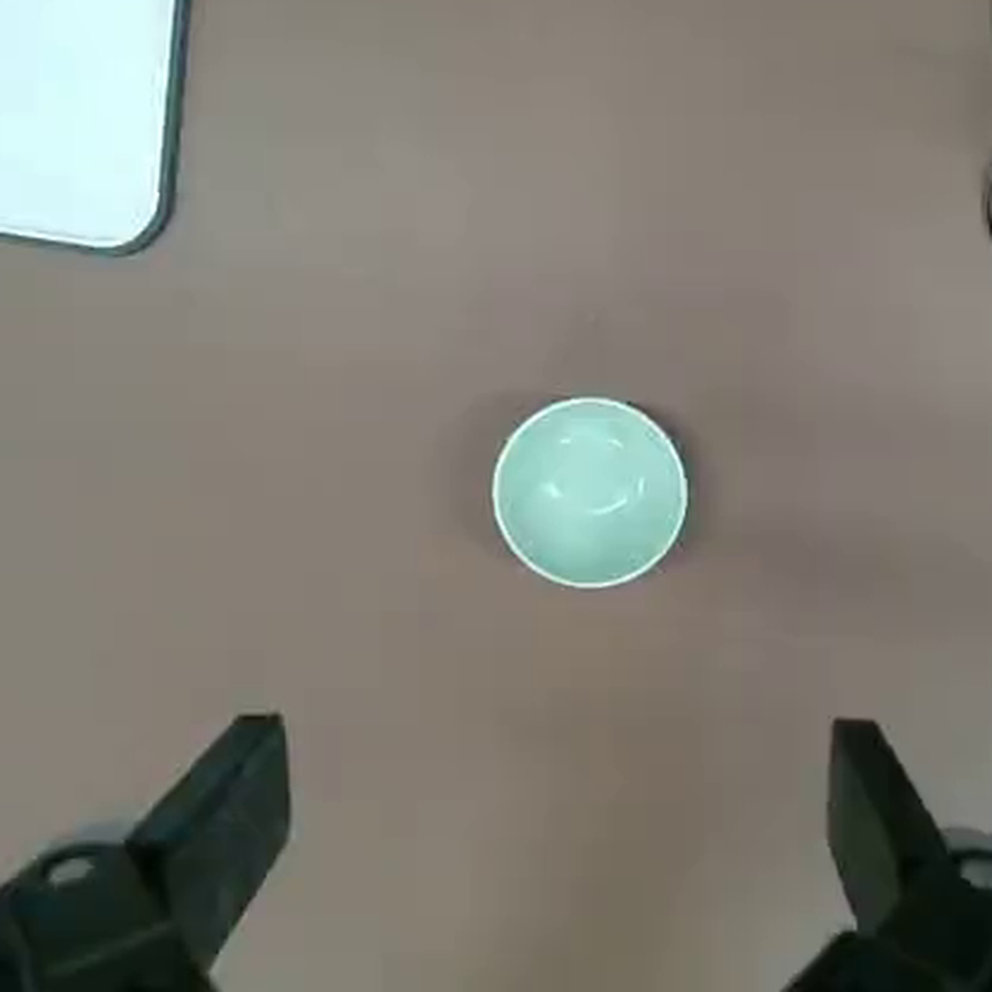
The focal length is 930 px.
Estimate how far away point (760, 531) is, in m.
0.63
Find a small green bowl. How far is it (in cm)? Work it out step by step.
Location: (591, 481)
Edges: (493, 492), (686, 492)
Size in pixels = 686 - 493 = 193 px
True size ~ 12.6 cm
Distance = focal length * true size / size in pixels = 930 * 12.6 / 193 = 60.7 cm
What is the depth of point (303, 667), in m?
0.65
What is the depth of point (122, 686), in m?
0.65
